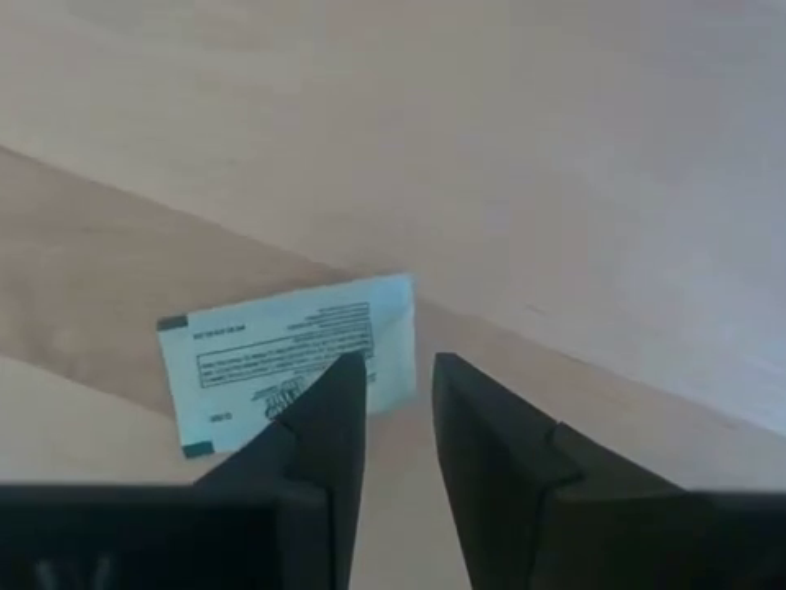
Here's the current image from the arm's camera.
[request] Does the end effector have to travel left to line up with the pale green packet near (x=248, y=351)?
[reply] Yep
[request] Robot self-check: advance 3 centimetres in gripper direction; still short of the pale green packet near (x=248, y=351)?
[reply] Nope
